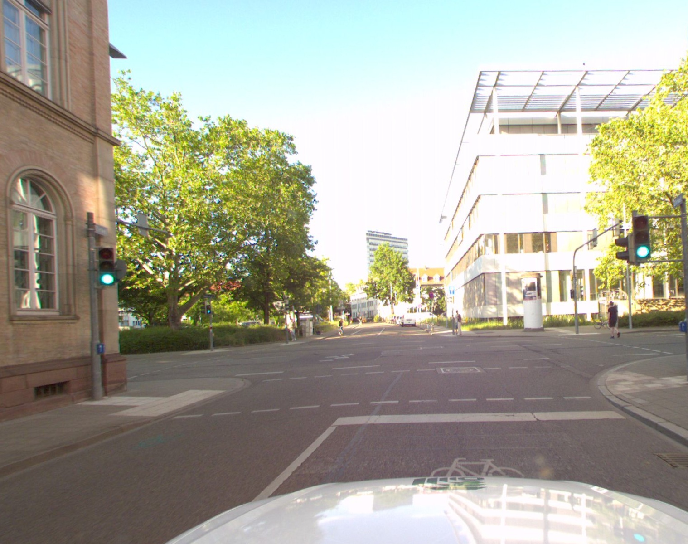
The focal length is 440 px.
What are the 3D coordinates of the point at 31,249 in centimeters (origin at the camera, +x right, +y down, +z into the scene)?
(-577, -35, 1013)

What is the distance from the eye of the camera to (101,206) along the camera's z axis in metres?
11.8

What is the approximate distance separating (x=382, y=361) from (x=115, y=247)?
7806 millimetres

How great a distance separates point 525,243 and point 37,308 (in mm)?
38249

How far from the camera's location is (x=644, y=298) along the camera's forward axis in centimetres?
3384

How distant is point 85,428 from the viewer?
7742mm

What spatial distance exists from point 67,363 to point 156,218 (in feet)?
65.6

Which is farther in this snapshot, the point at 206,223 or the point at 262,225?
the point at 206,223

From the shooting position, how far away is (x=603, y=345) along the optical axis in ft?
50.5

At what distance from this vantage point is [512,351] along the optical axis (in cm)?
1535

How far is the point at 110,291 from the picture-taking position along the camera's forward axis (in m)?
11.7

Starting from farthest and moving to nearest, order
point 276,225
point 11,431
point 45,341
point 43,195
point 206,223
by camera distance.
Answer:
point 206,223
point 276,225
point 43,195
point 45,341
point 11,431

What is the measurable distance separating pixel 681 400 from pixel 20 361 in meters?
11.4

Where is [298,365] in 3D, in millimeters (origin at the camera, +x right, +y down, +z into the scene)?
(-1349, 3177, 15501)

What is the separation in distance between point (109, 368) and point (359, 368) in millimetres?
5907

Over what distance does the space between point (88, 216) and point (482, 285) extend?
119 ft

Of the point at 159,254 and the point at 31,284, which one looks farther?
the point at 159,254

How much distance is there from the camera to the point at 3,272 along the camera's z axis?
9207 mm

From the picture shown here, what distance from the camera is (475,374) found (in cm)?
1021

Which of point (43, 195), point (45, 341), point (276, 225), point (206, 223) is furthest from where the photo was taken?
point (206, 223)

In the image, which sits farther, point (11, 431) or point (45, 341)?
point (45, 341)

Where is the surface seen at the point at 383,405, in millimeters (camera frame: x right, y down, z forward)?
(726, 2272, 7453)

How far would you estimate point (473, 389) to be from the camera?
8351 millimetres
